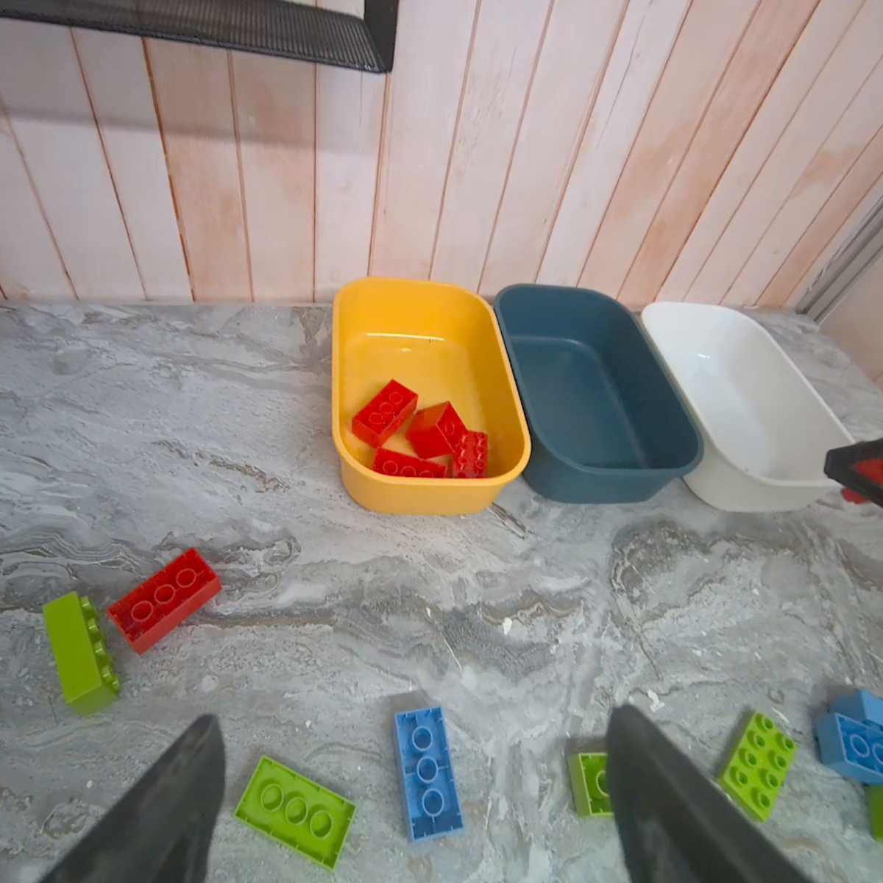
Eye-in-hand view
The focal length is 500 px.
Q: With y measured upward from the image's bottom edge, is the y of the red lego at pixel (147, 614) greater than the y of the green lego at pixel (290, 807)?
[A] yes [B] no
A: A
Q: If rows were numbered upward starting from the bottom edge, which of the red lego at pixel (147, 614) or the blue lego at pixel (432, 795) would be in a higher-numbered row?
[A] the red lego [B] the blue lego
A: A
Q: If a tracker's offset is estimated x minus true x (rightward positive), and it put the estimate on the green lego at pixel (290, 807) when the truth was the blue lego at pixel (432, 795), is the offset positive or negative?
[A] negative [B] positive
A: A
Q: Which object has less sideways clearance from the picture's right border, the green lego at pixel (290, 807) or the red lego at pixel (147, 614)?
[A] the red lego [B] the green lego
A: B
